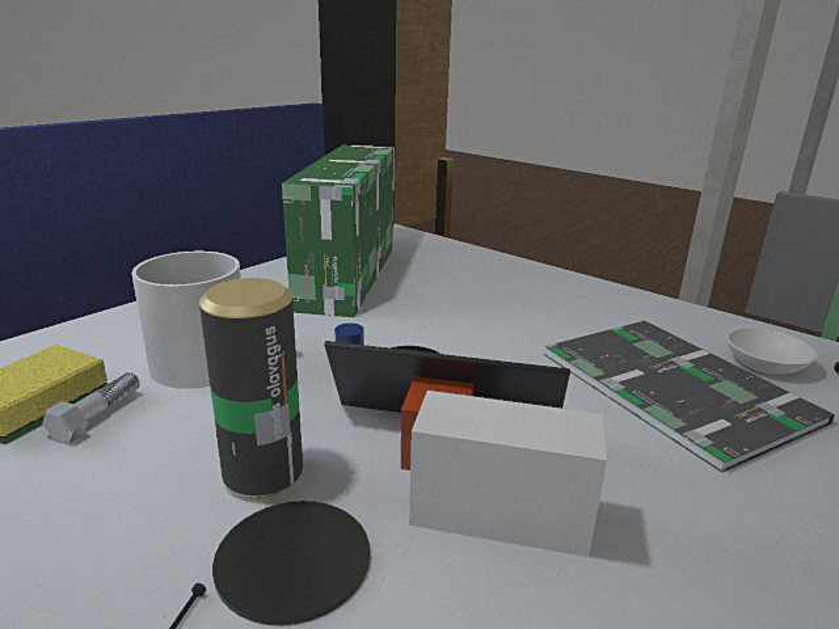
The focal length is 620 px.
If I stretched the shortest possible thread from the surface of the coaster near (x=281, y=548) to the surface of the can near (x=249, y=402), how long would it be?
1 cm

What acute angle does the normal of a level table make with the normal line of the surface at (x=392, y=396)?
64°

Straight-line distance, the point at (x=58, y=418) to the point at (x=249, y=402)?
17 cm

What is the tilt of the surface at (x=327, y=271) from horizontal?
90°

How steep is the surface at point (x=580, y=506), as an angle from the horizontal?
90°

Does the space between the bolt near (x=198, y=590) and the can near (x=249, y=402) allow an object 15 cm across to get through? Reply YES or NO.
NO

